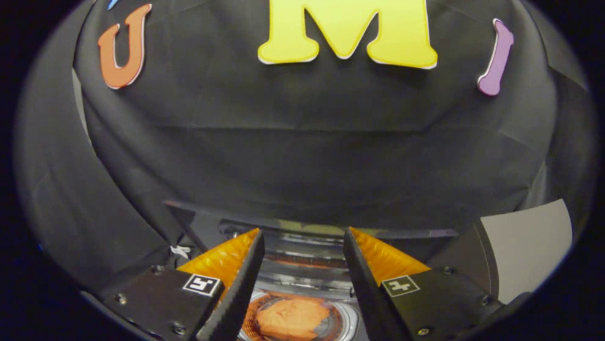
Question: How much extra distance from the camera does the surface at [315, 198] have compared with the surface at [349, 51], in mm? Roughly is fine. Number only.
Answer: 343

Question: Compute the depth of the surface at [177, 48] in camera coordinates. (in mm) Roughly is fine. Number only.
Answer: 294

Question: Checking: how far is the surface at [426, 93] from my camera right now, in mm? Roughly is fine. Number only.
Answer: 340

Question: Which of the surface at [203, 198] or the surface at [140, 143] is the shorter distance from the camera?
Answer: surface at [140, 143]

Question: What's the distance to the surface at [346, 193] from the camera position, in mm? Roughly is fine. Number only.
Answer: 605

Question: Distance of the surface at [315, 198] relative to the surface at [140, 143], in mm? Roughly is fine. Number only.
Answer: 669

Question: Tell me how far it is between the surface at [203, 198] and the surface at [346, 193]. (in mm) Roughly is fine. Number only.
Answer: 549

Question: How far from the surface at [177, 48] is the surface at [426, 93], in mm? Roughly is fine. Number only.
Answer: 583

